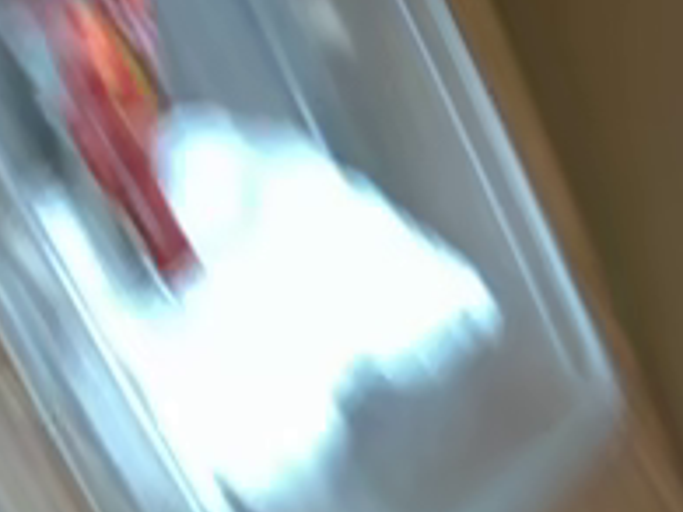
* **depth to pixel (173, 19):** 49.5 centimeters
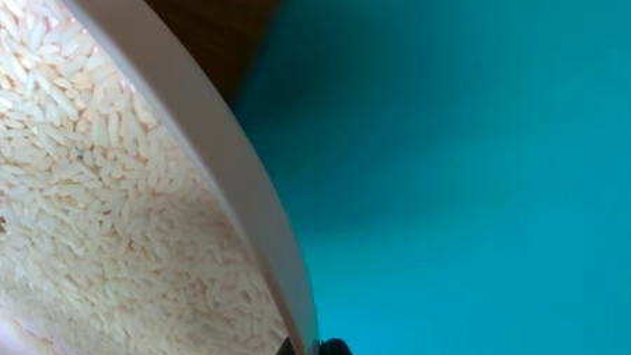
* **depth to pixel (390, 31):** 21.9 centimeters
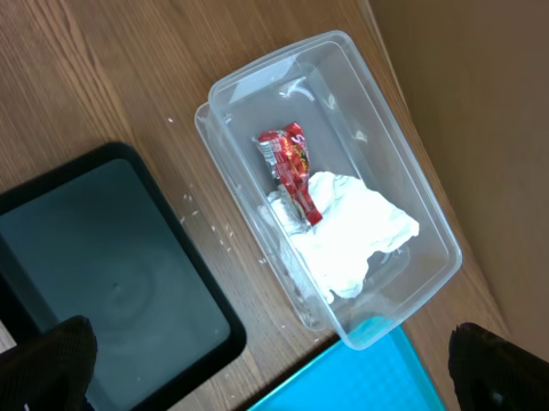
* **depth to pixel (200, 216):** 45.0 centimeters
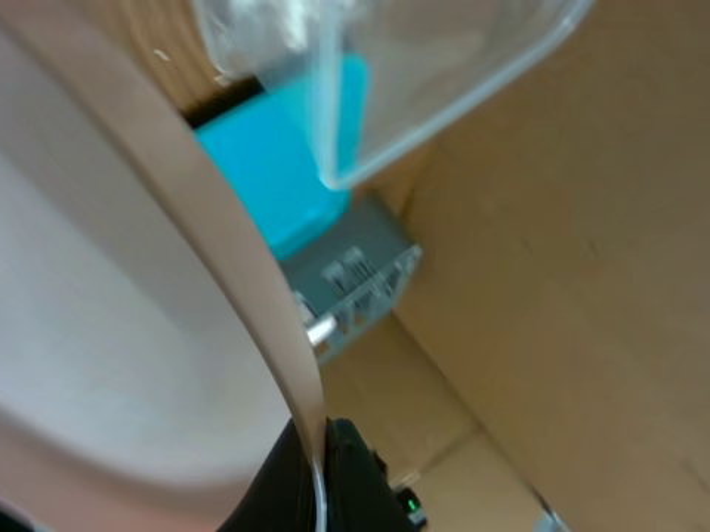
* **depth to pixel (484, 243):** 71.6 centimeters
